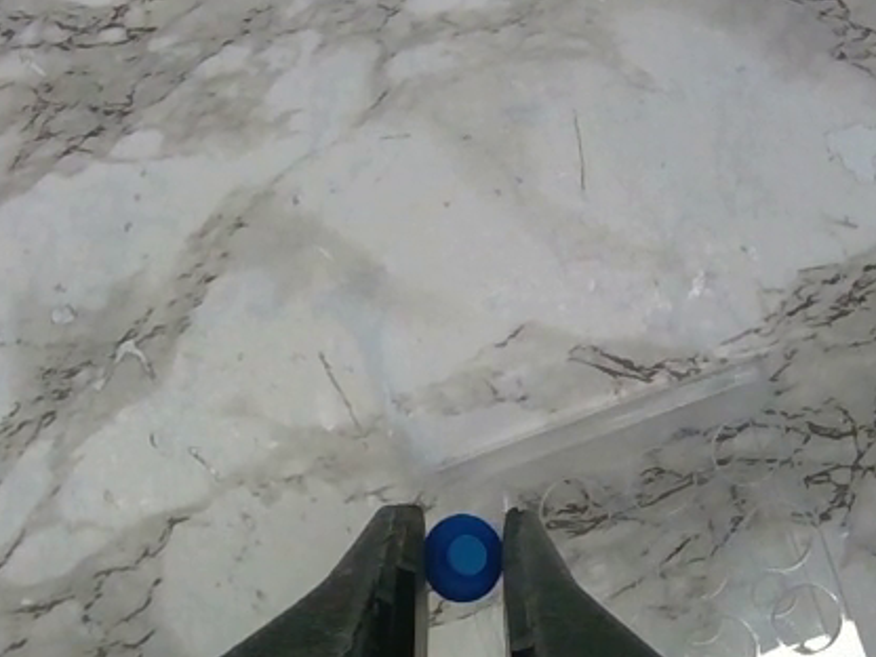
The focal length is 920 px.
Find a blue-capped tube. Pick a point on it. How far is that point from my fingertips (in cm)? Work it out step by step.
Where the fingertips would meet: pixel (465, 530), depth: about 14.9 cm
Blue-capped tube: pixel (462, 554), depth: about 14.2 cm
Ahead = object depth - fingertip depth = 14.2 - 14.9 = -0.7 cm
Right of the fingertips: about 0.0 cm
Down from the fingertips: about 0.3 cm
Distance = sqrt(ahead^2 + right^2 + down^2) = sqrt((-0.7)^2 + 0.0^2 + 0.3^2) = 0.8 cm
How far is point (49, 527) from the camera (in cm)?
22.8
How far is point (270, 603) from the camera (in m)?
0.226
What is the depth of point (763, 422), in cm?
22.3
